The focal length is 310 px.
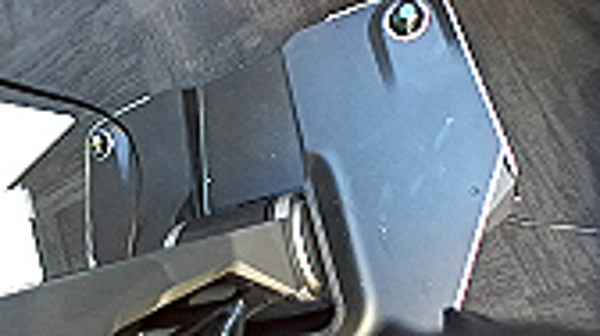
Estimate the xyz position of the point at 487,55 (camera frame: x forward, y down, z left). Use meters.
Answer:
(0.625, -0.233, -0.396)

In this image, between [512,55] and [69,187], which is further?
[69,187]

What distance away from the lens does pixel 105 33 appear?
36.61 inches

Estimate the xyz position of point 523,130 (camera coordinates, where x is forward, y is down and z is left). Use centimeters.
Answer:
(60.2, -7.8, -45.1)

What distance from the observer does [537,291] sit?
1.847 feet

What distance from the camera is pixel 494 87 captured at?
0.620m

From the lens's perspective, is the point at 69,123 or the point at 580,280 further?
the point at 69,123

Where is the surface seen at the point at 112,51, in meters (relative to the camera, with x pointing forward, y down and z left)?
(0.917, -0.352, 0.529)

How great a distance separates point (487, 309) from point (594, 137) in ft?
1.225

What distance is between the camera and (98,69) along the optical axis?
931mm

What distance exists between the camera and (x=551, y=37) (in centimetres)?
59.4

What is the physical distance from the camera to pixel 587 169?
22.44 inches

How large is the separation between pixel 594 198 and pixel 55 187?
1340mm

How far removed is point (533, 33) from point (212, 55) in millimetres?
708

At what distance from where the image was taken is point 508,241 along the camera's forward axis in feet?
1.899

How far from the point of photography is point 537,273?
1.846 feet

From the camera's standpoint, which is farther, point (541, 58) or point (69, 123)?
point (69, 123)

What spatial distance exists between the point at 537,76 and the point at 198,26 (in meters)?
0.784

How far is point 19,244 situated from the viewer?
90.6 centimetres

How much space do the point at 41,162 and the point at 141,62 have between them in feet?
1.550

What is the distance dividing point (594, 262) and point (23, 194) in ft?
4.759
